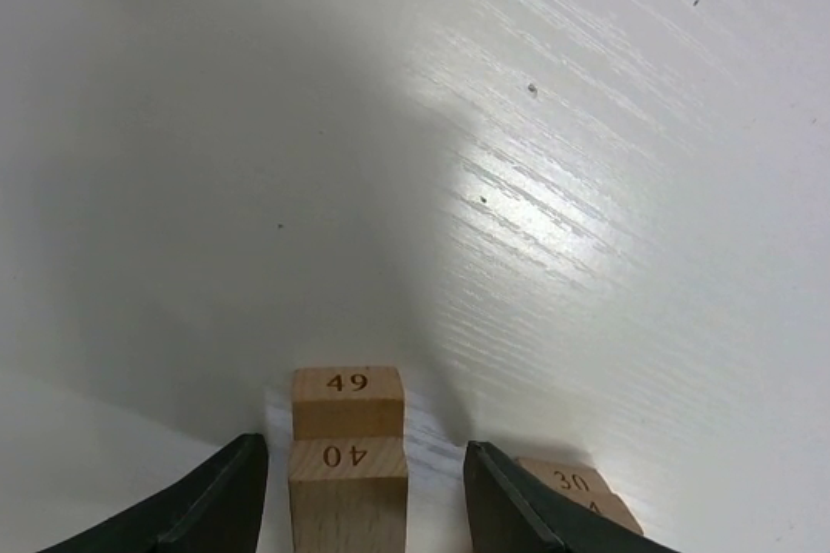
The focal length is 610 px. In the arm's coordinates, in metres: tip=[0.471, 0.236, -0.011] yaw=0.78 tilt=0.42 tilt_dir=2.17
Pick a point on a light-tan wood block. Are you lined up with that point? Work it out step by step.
Light-tan wood block: at (348, 484)
Going straight down, the gripper lands at: (360, 449)
Gap right in the image ≈ -0.004 m
Gap up in the image ≈ 0.008 m (measured in the arm's xy plane; from this camera angle, the point appears below the landing spot)
Image right, in the arm's axes = (cos(yaw), sin(yaw)) = (cos(0.78), sin(0.78)) = (0.711, 0.703)
Image up, in the arm's axes = (-sin(yaw), cos(yaw)) = (-0.703, 0.711)
Move = gap right × image right + gap up × image up = -0.004 × (0.711, 0.703) + 0.008 × (-0.703, 0.711) = (-0.008, 0.003) m
New position = tip + move = (0.471, 0.236) + (-0.008, 0.003) = (0.463, 0.239) m
Distance to move = √((-0.008)² + 0.003²) = 0.009 m
Lined up (within 0.02 m)? 0.009 < 0.02, so yes
